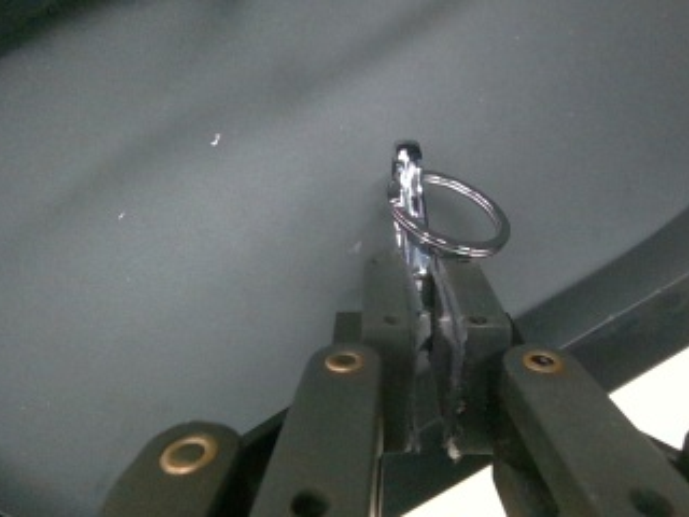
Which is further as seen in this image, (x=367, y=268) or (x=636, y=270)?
(x=636, y=270)

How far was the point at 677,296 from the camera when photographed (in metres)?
0.129

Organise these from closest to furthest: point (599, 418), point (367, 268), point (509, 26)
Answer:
point (599, 418), point (367, 268), point (509, 26)

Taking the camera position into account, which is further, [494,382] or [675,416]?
[675,416]

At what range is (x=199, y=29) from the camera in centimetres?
13.1

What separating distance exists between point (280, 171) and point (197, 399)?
70 millimetres

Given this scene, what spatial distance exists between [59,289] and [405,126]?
0.108m

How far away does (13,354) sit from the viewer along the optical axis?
0.448 feet

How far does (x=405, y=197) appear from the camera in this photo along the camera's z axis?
10.2cm

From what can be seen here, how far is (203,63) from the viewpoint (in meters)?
0.131

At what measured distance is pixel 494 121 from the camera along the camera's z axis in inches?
5.19

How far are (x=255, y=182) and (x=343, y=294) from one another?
40 mm

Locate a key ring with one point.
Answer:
(451, 212)

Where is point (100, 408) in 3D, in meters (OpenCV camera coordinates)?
(-0.069, 0.043, 0.137)

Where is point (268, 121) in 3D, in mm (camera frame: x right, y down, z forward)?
(-21, -38, 132)

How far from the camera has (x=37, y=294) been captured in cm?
13.5

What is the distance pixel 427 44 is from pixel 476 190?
44mm

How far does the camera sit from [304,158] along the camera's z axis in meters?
0.133

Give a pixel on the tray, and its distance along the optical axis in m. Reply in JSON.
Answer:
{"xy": [132, 214], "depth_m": 0.134}
